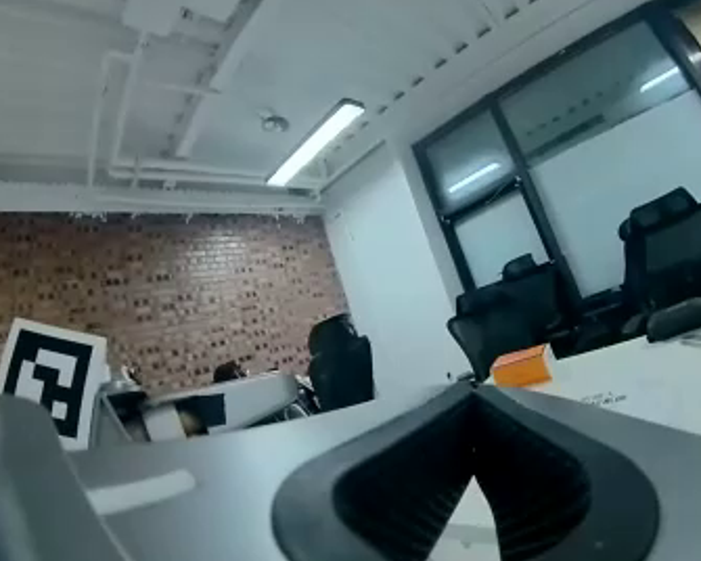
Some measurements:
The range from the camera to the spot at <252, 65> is 2.00 m.
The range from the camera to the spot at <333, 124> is 2.18 m.
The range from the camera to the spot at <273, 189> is 3.46 m.
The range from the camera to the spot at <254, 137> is 2.81 m.
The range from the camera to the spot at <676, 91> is 1.16 m.
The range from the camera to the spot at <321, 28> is 1.77 m.
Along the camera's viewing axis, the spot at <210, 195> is 3.00 m out.
